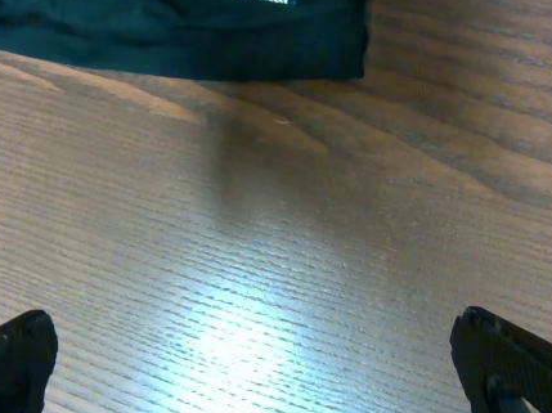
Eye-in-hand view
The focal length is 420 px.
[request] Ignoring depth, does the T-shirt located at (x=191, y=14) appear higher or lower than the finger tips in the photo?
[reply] higher
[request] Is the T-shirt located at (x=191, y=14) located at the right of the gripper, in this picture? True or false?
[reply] false
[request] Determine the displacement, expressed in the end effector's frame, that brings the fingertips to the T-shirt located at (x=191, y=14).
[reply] left 2.8cm / up 5.8cm / forward 12.9cm
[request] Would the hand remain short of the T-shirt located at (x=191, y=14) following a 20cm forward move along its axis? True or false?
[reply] false
